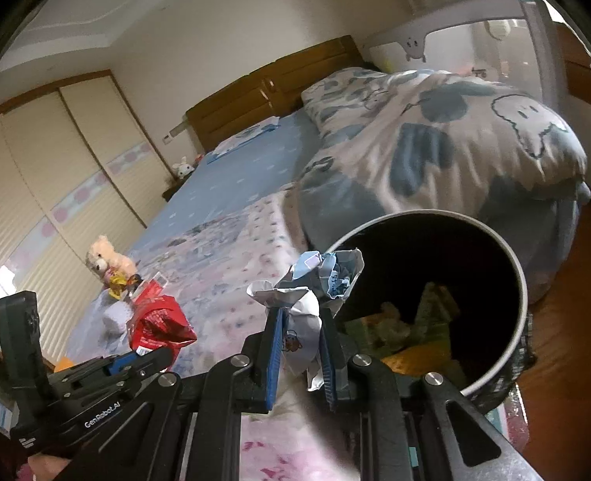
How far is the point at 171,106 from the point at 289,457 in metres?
2.846

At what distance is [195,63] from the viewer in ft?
5.877

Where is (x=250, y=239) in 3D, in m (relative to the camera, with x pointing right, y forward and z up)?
(-0.073, 0.394, 0.001)

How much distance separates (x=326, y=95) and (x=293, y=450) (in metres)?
1.848

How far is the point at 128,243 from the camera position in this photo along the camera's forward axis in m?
1.760

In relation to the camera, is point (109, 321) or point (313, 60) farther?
point (313, 60)

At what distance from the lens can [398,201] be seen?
12.01 inches

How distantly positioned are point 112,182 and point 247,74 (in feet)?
5.315

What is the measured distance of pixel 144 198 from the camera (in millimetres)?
2065

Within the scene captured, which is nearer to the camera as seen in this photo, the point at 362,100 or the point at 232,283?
the point at 232,283

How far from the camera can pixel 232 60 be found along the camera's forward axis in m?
1.798

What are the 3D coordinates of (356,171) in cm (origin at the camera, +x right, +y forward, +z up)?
(9.7, 36.5, 11.0)

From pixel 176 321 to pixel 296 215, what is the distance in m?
0.299

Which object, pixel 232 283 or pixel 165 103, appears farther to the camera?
pixel 165 103

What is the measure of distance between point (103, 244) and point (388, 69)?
202.2 centimetres

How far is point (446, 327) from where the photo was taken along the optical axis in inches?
9.49

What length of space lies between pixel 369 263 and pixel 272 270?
0.398 ft

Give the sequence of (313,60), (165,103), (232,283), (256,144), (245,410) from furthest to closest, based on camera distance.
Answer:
(165,103)
(313,60)
(256,144)
(232,283)
(245,410)

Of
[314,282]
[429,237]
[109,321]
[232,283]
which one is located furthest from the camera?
[109,321]

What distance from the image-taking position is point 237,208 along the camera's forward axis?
0.785 meters

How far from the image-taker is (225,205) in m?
0.867

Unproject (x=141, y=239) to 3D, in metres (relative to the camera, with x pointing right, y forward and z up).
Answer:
(-0.826, 1.110, 0.015)

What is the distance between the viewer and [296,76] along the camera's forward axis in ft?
6.090
